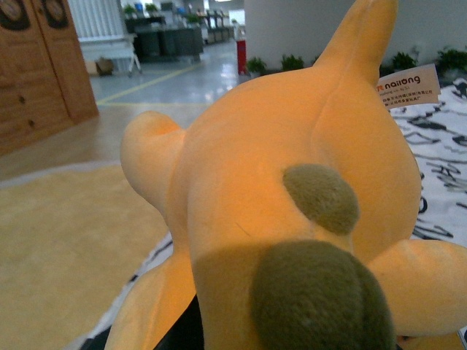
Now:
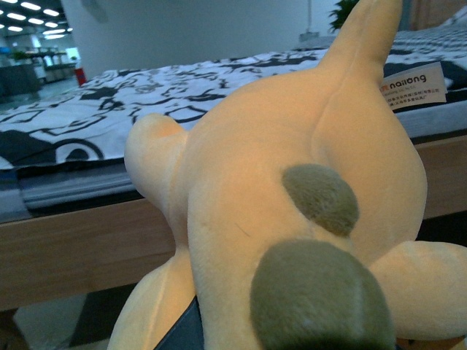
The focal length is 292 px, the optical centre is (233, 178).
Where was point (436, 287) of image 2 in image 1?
moved
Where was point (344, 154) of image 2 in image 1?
moved
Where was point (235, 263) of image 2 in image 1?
moved
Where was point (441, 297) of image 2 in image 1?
moved
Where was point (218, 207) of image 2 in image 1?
moved
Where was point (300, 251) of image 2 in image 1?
on the gripper
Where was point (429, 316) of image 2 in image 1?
moved
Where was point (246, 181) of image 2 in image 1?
moved
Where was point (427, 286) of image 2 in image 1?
moved
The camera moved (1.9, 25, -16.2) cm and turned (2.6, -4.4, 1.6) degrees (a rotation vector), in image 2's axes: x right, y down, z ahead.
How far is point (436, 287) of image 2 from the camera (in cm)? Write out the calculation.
Same point in image 1: it moved, so can't triangulate
Depth ~ 9.7 cm
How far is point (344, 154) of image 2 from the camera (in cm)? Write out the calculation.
Same point in image 1: it moved, so can't triangulate
Depth ~ 11.6 cm
